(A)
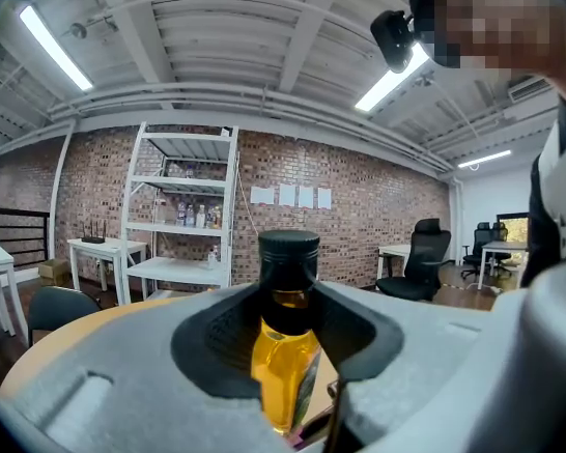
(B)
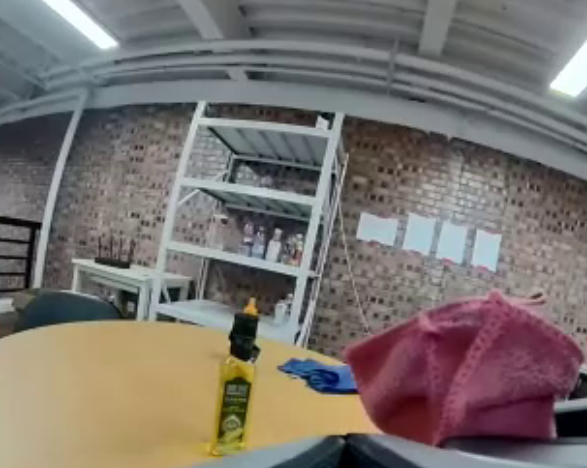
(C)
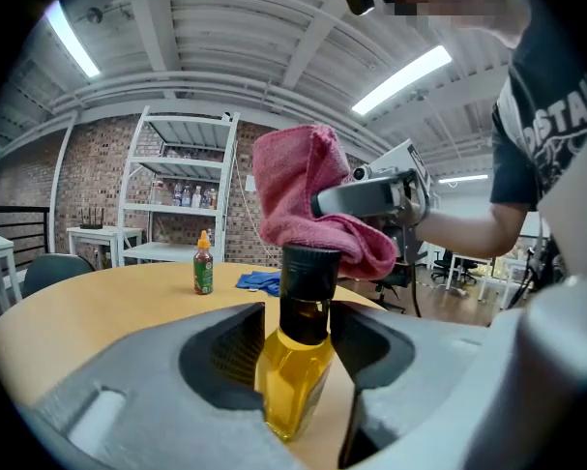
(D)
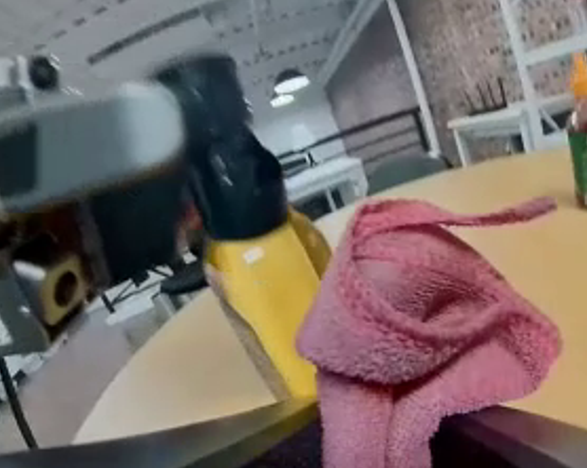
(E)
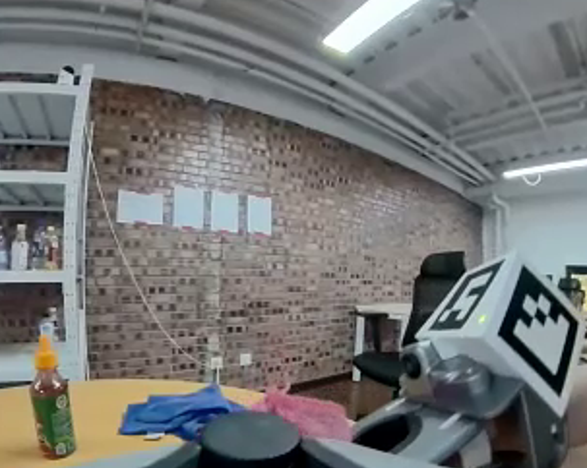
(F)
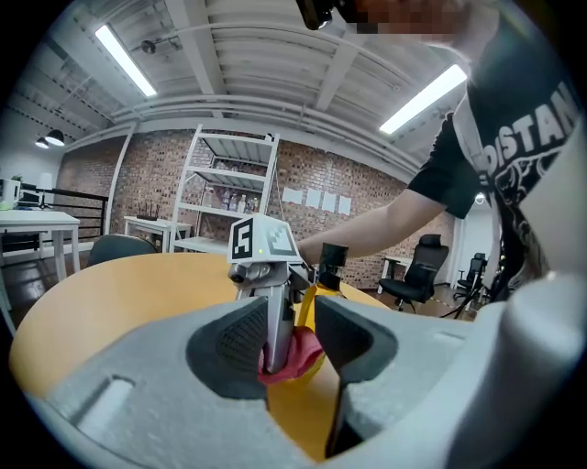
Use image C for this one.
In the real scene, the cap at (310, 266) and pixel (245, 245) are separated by 1.92 m, point to point.
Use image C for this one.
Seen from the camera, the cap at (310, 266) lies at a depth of 0.07 m.
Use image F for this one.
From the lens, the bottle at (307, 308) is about 0.16 m away.
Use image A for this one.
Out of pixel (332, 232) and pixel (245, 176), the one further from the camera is pixel (332, 232).
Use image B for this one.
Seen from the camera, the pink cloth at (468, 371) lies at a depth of 0.09 m.
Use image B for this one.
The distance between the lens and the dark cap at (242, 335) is 0.36 m.
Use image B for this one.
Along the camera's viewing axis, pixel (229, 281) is 2.42 m out.
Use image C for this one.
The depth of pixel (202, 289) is 0.36 m.
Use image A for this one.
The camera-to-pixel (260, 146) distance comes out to 1.93 m.
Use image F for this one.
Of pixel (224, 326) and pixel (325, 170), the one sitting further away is pixel (325, 170).
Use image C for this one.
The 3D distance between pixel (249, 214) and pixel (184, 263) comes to 1.34 m.
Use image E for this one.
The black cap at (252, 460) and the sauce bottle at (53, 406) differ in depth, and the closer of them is the black cap.
